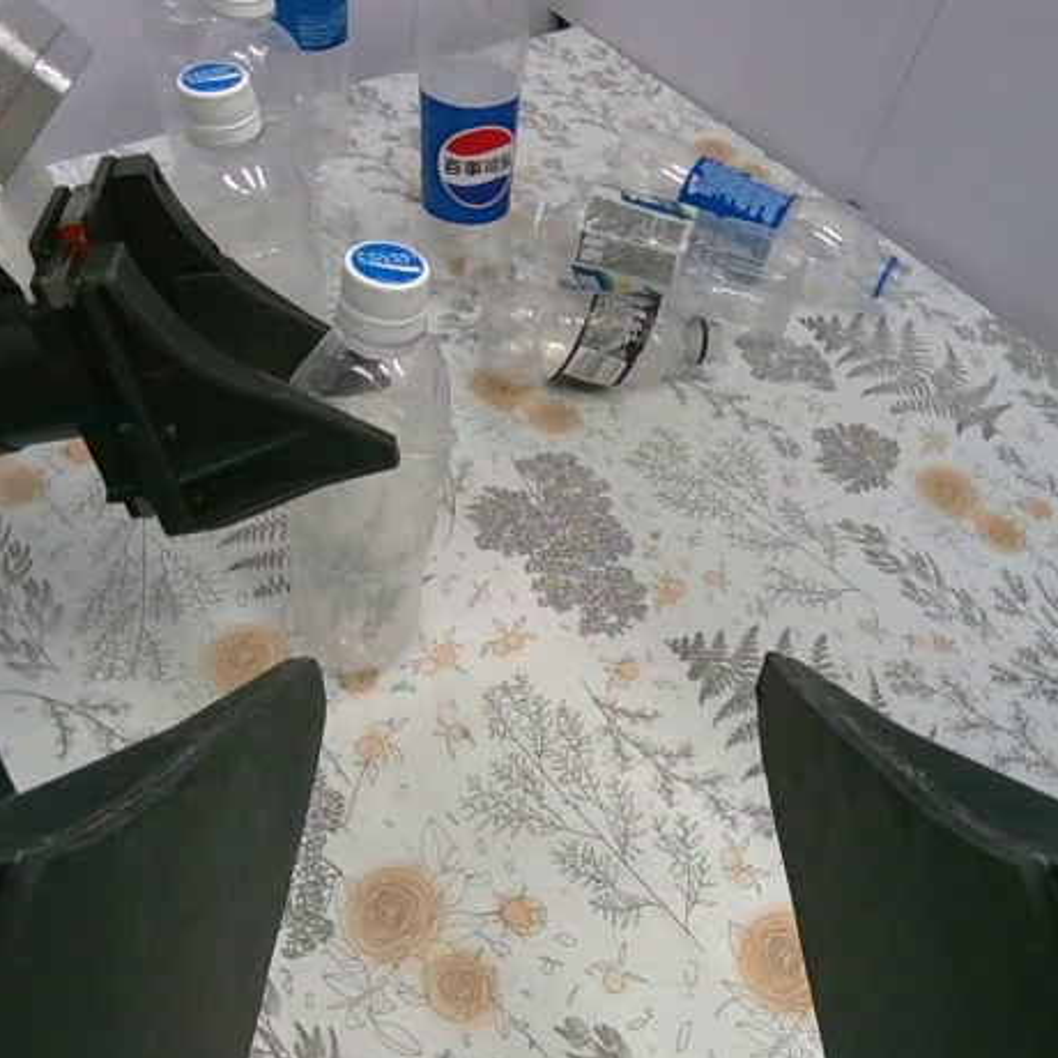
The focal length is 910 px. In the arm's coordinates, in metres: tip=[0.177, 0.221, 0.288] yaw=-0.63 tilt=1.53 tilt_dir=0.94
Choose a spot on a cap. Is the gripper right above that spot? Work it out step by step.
Cap: pixel (217, 97)
Going straight down, the gripper lands at: (485, 1019)
Gap right in the picture ≈ -0.131 m
Gap up in the picture ≈ 0.294 m
Picture right, in the arm's axes = (cos(yaw), sin(yaw)) = (cos(-0.63), sin(-0.63)) = (0.808, -0.589)
Picture up, in the arm's axes = (-sin(yaw), cos(yaw)) = (0.589, 0.808)
Move = gap right × picture right + gap up × picture up = -0.131 × (0.808, -0.589) + 0.294 × (0.589, 0.808) = (0.067, 0.315) m
Goal = tip + move = (0.177, 0.221) + (0.067, 0.315) = (0.244, 0.536) m
Distance to move = √(0.067² + 0.315²) = 0.322 m
Lined up (within 0.02 m)? 0.322 ≥ 0.02, so no
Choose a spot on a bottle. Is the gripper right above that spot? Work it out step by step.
Bottle: pixel (359, 534)
Going straight down, the gripper lands at: (485, 1019)
Gap right in the picture ≈ -0.062 m
Gap up in the picture ≈ 0.151 m
Picture right, in the arm's axes = (cos(yaw), sin(yaw)) = (cos(-0.63), sin(-0.63)) = (0.808, -0.589)
Picture up, in the arm's axes = (-sin(yaw), cos(yaw)) = (0.589, 0.808)
Move = gap right × picture right + gap up × picture up = -0.062 × (0.808, -0.589) + 0.151 × (0.589, 0.808) = (0.039, 0.159) m
Goal = tip + move = (0.177, 0.221) + (0.039, 0.159) = (0.216, 0.380) m
Distance to move = √(0.039² + 0.159²) = 0.164 m
Lined up (within 0.02 m)? 0.164 ≥ 0.02, so no
